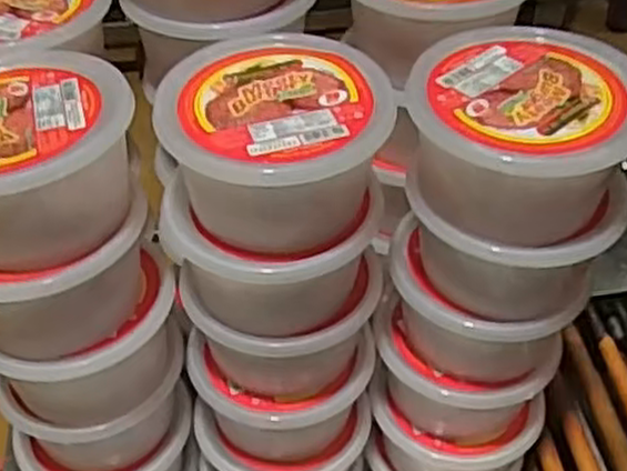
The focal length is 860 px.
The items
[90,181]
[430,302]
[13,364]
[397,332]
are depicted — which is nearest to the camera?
[90,181]

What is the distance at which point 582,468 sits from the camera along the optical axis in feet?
2.027

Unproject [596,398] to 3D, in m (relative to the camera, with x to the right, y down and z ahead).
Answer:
(0.212, 0.122, 0.652)

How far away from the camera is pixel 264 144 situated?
40.4 cm

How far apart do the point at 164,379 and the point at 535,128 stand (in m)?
0.275

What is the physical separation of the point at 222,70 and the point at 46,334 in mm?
165

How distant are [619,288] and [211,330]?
15.86 inches

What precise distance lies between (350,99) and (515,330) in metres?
0.169

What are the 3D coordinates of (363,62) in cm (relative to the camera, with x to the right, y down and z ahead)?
(2.6, -9.0, 44.7)

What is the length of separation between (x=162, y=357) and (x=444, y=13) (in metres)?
0.271

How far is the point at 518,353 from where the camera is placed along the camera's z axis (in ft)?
1.796

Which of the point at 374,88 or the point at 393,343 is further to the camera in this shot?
the point at 393,343

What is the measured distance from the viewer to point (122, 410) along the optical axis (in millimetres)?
527

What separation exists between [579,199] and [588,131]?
42 millimetres

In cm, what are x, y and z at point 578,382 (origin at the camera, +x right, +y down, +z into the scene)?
(20.2, 11.2, 66.1)

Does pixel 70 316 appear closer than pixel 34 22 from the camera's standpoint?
Yes

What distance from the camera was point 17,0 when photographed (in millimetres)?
506

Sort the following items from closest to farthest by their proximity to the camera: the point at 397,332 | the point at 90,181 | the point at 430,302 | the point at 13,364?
the point at 90,181, the point at 13,364, the point at 430,302, the point at 397,332

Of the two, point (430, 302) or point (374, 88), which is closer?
point (374, 88)

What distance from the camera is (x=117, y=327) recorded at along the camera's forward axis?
1.555ft

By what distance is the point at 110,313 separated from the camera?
467mm

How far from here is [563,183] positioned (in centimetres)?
43.0

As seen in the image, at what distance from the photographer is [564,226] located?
443mm
